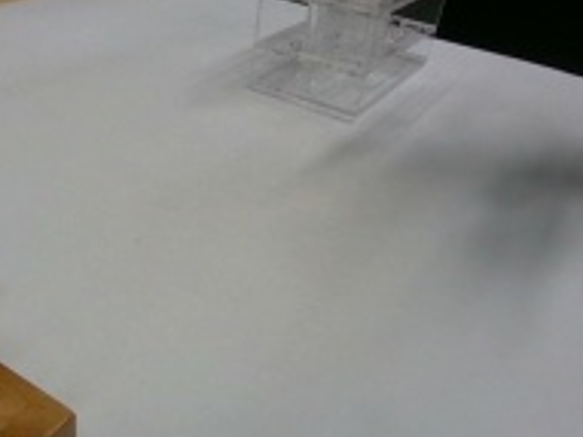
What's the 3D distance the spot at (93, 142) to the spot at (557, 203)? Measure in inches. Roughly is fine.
Straight line: 10 in.
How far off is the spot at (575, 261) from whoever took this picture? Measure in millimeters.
It's 338 mm away.
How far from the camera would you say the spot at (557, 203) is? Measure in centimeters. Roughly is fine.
Roughly 39 cm from the viewpoint.
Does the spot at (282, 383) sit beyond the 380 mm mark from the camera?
no
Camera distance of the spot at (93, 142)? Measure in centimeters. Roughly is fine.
About 36 cm.
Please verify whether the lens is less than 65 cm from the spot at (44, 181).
yes
